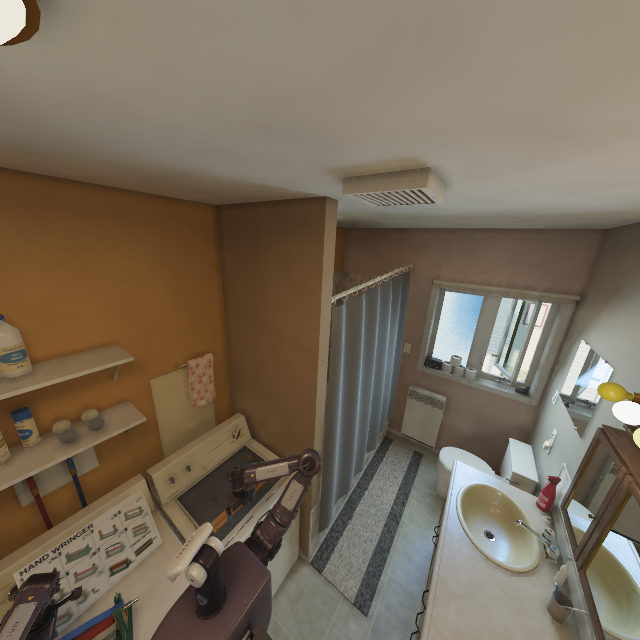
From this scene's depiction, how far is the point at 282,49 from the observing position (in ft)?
0.942

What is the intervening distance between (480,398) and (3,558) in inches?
136.52

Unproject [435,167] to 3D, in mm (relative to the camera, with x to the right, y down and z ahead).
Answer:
(324, -427, 668)

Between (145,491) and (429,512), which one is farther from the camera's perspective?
(429,512)

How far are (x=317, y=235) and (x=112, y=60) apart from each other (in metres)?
0.922

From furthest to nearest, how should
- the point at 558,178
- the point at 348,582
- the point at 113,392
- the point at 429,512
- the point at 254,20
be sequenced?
1. the point at 429,512
2. the point at 348,582
3. the point at 113,392
4. the point at 558,178
5. the point at 254,20

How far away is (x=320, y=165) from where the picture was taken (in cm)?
69.9

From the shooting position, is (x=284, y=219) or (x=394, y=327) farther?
(x=394, y=327)

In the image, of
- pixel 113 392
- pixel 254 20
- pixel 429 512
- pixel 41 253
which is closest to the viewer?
pixel 254 20

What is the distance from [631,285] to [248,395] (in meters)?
2.520

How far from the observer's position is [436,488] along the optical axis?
2550 millimetres

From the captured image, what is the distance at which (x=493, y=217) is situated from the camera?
5.056ft

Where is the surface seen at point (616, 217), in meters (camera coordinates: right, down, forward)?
(1.640, -0.567, 1.319)

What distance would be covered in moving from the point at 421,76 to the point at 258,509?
188.3 cm

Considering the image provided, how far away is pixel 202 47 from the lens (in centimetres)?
29.0

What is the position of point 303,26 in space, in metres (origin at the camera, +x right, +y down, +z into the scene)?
(-0.018, -0.314, 0.255)

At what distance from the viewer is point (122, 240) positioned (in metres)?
1.233

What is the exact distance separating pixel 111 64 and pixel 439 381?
10.397 feet

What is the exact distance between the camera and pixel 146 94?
39.2cm

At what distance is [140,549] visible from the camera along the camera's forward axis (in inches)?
46.13

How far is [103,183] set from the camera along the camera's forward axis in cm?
109.5

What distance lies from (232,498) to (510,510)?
1.822 m
